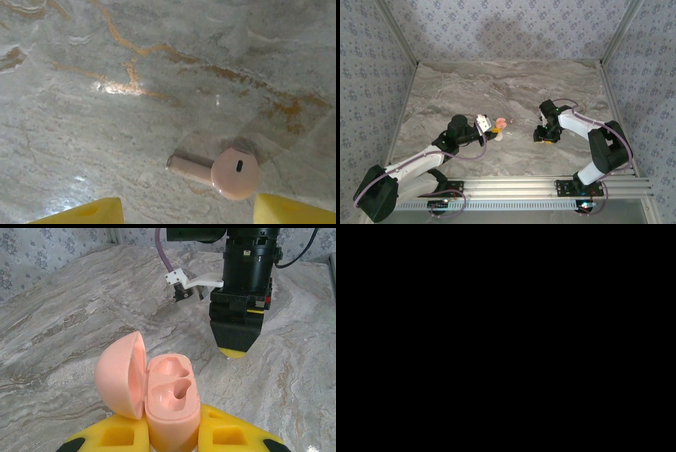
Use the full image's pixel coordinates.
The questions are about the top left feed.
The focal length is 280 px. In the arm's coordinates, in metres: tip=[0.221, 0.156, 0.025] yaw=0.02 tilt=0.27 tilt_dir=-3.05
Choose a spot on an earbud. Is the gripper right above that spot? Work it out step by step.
Earbud: pixel (231, 173)
Spot straight below the gripper: (198, 179)
Gap right in the picture ≈ 0.012 m
Gap up in the picture ≈ 0.010 m
Picture right, in the arm's axes = (cos(yaw), sin(yaw)) = (cos(0.02), sin(0.02)) = (1.000, 0.020)
Picture up, in the arm's axes = (-sin(yaw), cos(yaw)) = (-0.020, 1.000)
Move = gap right × picture right + gap up × picture up = 0.012 × (1.000, 0.020) + 0.010 × (-0.020, 1.000) = (0.012, 0.010) m
Goal = tip + move = (0.221, 0.156) + (0.012, 0.010) = (0.233, 0.166) m
Distance to move = √(0.012² + 0.010²) = 0.016 m
Lined up (within 0.02 m)? 0.016 < 0.02, so yes
